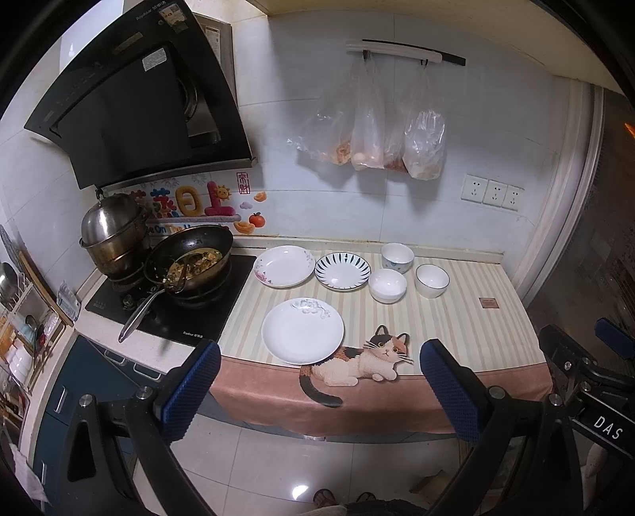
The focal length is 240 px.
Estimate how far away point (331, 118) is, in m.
0.55
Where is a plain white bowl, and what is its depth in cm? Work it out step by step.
Location: (387, 285)
Opposite edges: (367, 282), (406, 290)
Apparent size = √((406 - 367)² + (290 - 282)²) = 40 px
True size ≈ 12.6 cm
Distance = focal length × true size / apparent size = 240 × 12.6 / 40 = 75.6 cm
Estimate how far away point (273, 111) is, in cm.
61.9
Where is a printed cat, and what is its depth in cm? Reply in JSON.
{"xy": [357, 363], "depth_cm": 58.3}
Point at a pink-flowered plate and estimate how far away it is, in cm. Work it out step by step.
Location: (284, 266)
Opposite edges: (253, 267), (314, 267)
Apparent size = 314 - 253 = 61 px
True size ≈ 22.0 cm
Distance = focal length × true size / apparent size = 240 × 22.0 / 61 = 86.6 cm
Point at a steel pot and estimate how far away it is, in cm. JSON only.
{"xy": [112, 230], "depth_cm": 64.6}
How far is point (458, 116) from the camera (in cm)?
54.1
